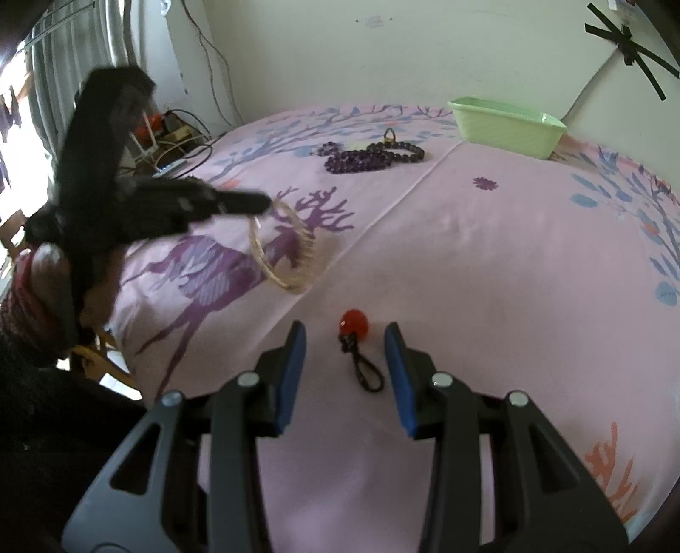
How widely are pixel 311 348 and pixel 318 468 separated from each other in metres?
0.063

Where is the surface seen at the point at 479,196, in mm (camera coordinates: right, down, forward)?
(117, -62, 199)

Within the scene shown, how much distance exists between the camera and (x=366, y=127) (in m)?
0.397

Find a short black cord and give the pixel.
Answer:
[349,343]

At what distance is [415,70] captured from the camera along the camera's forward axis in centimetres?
40.0

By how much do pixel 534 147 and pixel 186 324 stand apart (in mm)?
419

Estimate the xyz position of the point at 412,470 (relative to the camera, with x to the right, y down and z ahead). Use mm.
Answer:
(29, 83, 82)

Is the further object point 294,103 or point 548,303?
point 294,103

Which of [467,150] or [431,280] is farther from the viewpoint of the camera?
[467,150]

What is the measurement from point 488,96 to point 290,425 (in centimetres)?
55.3

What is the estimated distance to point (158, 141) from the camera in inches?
25.44

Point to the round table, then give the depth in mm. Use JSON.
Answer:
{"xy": [531, 263], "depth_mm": 139}

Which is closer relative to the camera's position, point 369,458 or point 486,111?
point 369,458

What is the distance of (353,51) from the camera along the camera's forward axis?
16.79 inches

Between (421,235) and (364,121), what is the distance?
36.7 centimetres

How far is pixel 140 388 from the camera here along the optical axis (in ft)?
0.411

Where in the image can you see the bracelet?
[306,251]

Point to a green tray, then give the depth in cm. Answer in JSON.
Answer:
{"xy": [505, 123], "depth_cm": 24.7}

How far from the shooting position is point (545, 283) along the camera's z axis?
12.7cm

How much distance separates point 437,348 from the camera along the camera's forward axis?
119 millimetres

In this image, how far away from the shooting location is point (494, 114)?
0.245m
